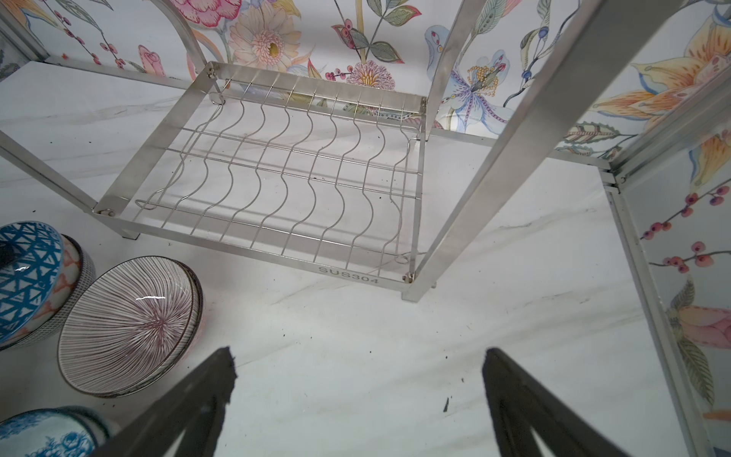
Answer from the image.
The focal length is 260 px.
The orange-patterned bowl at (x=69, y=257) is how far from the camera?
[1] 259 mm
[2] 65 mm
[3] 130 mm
[1] 259 mm
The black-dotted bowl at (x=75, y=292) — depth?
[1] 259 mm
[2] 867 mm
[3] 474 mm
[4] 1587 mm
[1] 259 mm
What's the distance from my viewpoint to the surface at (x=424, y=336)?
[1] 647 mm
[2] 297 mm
[2] 297 mm
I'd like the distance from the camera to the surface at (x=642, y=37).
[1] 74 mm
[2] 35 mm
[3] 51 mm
[1] 74 mm
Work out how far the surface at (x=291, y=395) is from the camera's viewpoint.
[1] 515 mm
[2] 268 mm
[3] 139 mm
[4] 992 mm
[2] 268 mm
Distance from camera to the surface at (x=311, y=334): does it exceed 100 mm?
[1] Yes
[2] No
[1] Yes
